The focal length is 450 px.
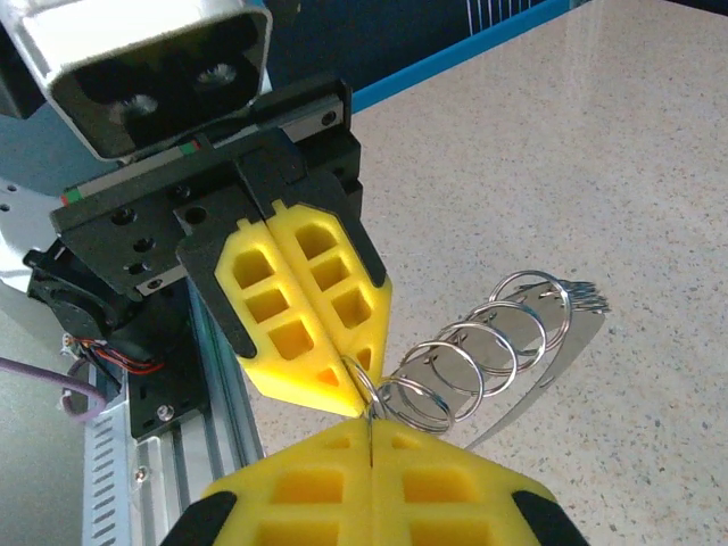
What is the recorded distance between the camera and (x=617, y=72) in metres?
0.538

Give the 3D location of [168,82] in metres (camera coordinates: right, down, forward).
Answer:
(-0.040, -0.040, 0.091)

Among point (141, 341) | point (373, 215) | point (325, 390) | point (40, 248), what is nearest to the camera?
point (325, 390)

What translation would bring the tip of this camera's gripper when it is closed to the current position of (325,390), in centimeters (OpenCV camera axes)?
(-1.3, -0.3, 3.2)

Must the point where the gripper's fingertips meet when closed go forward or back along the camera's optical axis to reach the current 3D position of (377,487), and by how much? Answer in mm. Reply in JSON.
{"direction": "back", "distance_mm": 28}

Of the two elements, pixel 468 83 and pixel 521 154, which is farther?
pixel 468 83

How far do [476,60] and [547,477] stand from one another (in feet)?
1.872

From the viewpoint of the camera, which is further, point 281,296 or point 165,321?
point 165,321

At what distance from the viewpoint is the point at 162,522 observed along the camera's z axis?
0.332 m

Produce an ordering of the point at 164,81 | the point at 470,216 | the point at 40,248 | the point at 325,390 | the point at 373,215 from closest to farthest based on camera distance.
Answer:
the point at 164,81 → the point at 325,390 → the point at 40,248 → the point at 470,216 → the point at 373,215

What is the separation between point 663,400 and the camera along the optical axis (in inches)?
11.65

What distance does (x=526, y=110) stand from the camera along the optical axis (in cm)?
53.6

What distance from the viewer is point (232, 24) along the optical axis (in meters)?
0.084

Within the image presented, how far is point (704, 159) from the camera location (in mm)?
417

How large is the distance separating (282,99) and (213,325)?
1.139 ft

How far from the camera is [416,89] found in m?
0.635

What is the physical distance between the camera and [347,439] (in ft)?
0.269

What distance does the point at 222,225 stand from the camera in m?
0.126

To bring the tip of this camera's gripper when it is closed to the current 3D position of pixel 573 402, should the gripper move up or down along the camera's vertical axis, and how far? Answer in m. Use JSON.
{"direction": "down", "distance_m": 0.053}

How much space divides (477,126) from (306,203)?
0.465m

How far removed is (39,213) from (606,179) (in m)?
0.492

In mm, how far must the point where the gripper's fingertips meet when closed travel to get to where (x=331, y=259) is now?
57

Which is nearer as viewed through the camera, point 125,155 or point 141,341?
point 125,155

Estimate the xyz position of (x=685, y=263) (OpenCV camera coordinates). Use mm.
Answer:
(257, -12, 355)

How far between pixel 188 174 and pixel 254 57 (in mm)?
44

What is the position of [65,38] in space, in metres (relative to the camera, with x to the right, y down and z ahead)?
(-0.050, -0.040, 0.073)
